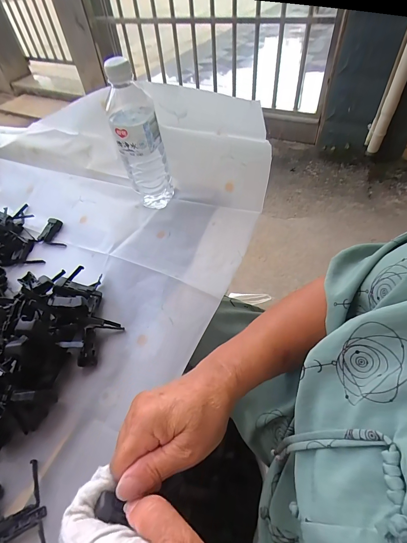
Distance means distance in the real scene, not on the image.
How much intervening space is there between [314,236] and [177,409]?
1.06 m

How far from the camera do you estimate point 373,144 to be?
133.4cm

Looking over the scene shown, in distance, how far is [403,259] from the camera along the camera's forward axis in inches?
9.61

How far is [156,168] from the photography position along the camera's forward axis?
0.49 meters

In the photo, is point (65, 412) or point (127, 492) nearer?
point (127, 492)

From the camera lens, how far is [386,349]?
8.23 inches

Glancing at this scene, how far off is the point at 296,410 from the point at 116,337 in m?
0.22

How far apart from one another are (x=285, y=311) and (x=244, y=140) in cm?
24.3

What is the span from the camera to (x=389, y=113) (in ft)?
3.85

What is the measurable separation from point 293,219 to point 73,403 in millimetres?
1134

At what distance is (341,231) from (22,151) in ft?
3.54

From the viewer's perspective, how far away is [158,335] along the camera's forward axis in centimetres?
34.4

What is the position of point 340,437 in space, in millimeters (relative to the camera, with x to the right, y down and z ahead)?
(96, 116, 201)

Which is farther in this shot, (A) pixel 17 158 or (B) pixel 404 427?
(A) pixel 17 158

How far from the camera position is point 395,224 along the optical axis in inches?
45.10

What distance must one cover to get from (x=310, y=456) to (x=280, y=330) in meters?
0.11

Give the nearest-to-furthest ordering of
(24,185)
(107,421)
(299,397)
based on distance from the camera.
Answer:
(299,397) → (107,421) → (24,185)

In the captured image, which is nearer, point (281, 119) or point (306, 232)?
point (306, 232)

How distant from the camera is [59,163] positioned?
1.947ft

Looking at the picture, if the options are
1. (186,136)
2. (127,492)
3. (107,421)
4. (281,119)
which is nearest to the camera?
(127,492)

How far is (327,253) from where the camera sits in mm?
1080

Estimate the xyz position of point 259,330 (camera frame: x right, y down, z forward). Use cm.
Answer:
(5.7, 6.0, 29.6)

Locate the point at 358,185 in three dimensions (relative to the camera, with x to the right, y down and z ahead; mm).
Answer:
(697, -387, 1299)
